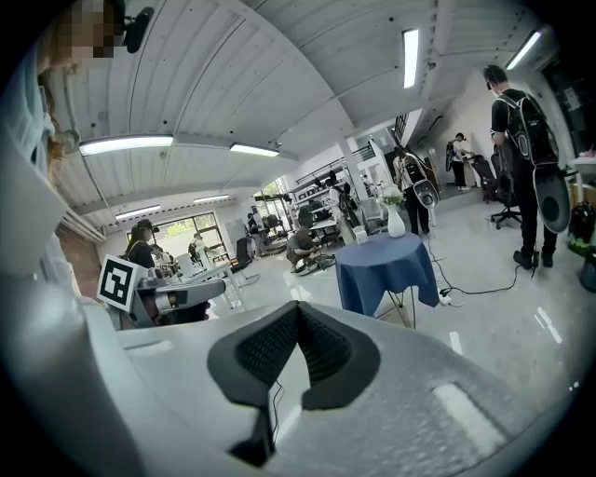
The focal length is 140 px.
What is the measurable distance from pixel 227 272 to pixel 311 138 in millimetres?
3589

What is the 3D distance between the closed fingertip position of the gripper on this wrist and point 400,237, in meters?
0.880

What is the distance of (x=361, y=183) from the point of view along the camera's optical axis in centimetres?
332.2

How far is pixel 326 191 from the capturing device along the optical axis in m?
3.456

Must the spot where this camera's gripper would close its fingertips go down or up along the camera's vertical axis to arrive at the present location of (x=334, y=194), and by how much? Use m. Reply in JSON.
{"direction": "up", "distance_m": 0.853}

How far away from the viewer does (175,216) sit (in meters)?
4.204

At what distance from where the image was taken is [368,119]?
2.708m

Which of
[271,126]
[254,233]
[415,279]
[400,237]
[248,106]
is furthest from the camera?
[254,233]

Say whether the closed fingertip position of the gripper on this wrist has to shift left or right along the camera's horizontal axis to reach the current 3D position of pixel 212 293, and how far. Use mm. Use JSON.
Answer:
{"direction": "left", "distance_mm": 125}

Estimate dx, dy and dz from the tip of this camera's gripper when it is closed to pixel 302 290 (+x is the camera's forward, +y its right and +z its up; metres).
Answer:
(1.830, 0.063, -0.738)

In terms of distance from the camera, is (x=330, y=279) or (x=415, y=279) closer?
(x=415, y=279)

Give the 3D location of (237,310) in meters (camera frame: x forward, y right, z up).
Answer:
(1.924, -0.942, -1.169)

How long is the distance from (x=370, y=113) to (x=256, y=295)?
4665mm

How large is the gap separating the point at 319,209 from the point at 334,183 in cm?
84.4

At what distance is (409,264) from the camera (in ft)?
1.663

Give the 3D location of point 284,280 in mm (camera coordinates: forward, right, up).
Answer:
(2477, -248, -834)

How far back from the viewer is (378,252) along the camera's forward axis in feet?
2.192

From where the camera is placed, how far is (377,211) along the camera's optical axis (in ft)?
9.302

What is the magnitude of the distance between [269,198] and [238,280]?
126.99 inches

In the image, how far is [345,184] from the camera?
3.016 meters

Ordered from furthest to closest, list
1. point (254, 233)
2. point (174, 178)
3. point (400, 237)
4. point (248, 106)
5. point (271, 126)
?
point (254, 233) > point (174, 178) > point (271, 126) > point (248, 106) > point (400, 237)

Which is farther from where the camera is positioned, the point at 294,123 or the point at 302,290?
the point at 294,123

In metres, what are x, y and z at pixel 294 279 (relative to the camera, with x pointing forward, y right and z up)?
(2.411, -0.061, -0.776)

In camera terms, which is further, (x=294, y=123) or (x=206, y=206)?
(x=206, y=206)

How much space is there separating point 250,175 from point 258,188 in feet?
2.362

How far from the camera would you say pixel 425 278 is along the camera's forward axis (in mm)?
488

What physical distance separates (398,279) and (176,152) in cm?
344.2
